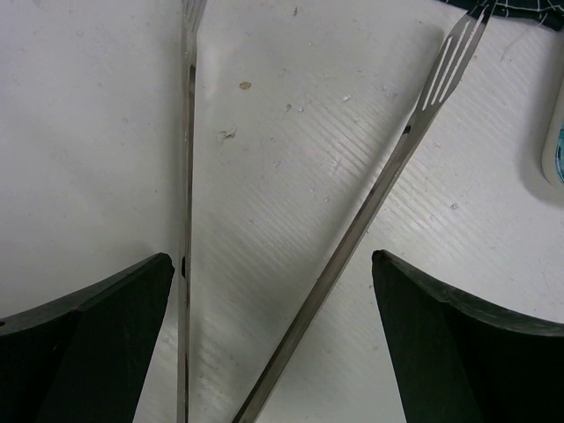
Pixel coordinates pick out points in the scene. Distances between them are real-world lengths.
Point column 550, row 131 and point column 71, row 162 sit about 25.3cm from each other.
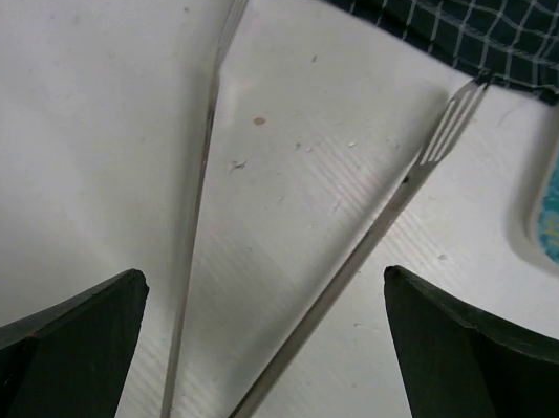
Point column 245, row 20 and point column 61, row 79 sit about 10.0cm from each other.
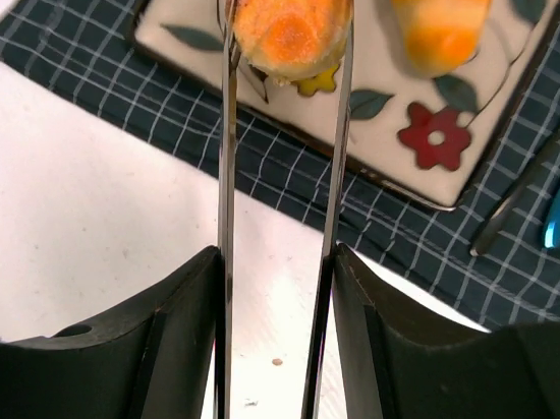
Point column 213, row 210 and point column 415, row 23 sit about 15.0cm from each other.
